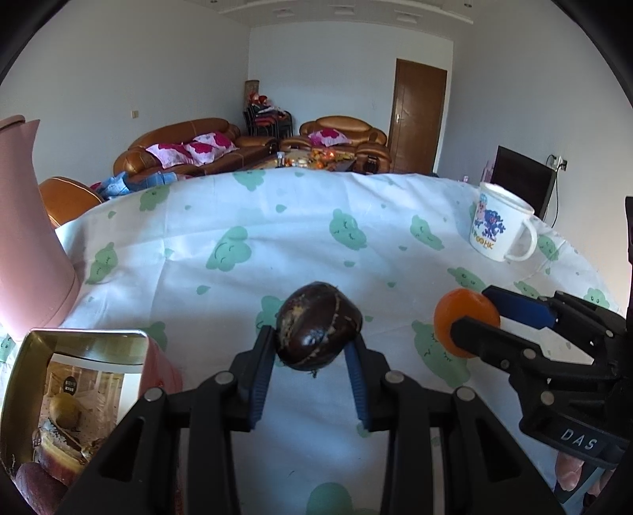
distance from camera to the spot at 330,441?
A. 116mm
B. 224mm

A.

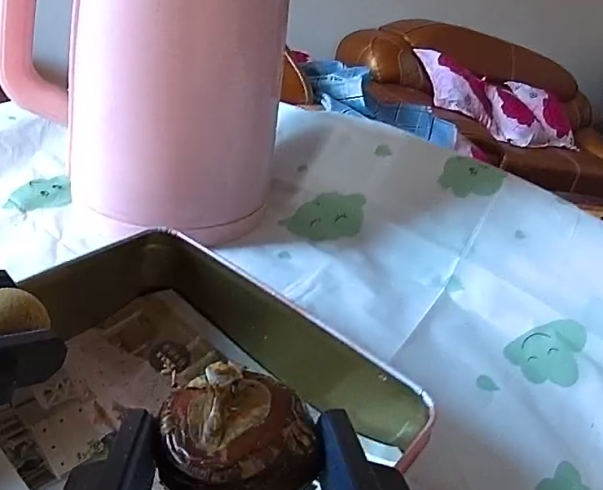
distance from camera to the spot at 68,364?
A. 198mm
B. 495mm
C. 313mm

A.

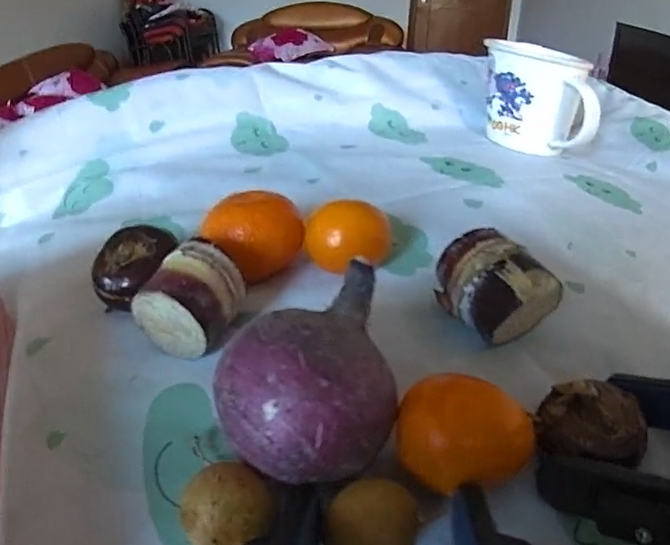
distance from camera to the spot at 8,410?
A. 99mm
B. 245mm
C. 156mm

C.

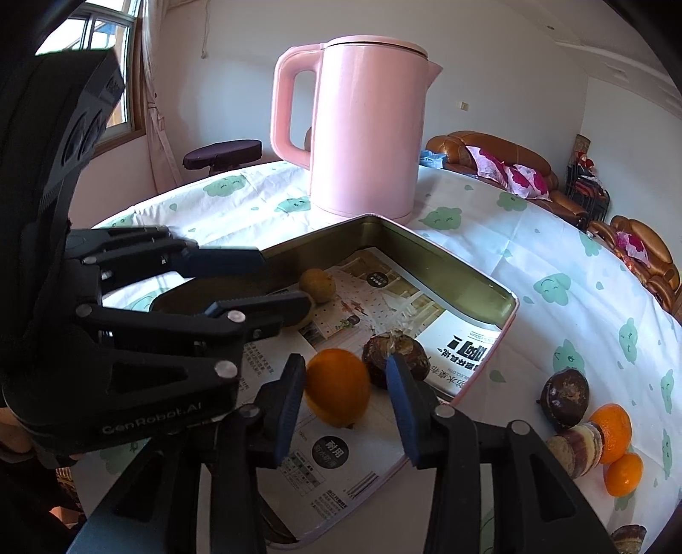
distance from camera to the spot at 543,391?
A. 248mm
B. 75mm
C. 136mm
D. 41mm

C.

